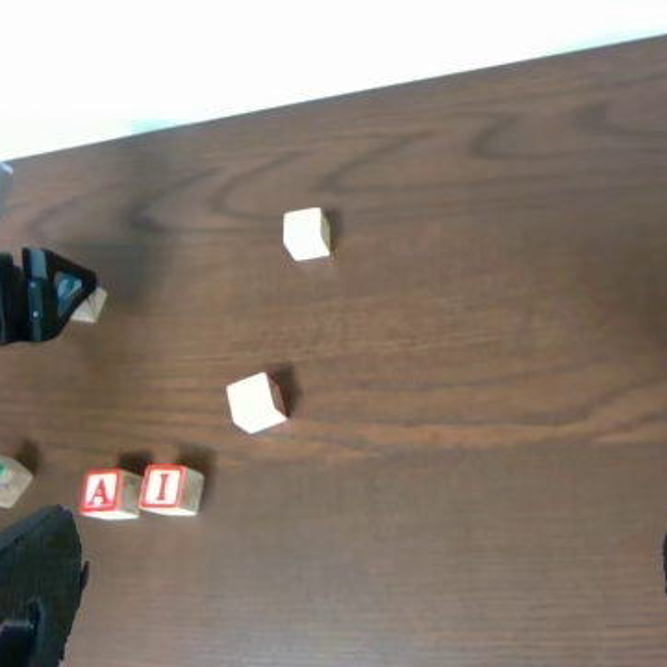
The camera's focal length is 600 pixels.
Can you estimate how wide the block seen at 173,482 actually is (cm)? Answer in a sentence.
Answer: The block seen at 173,482 is roughly 3.9 centimeters across.
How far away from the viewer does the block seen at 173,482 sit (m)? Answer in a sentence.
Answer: Measured from the camera, the block seen at 173,482 is 0.415 meters away.
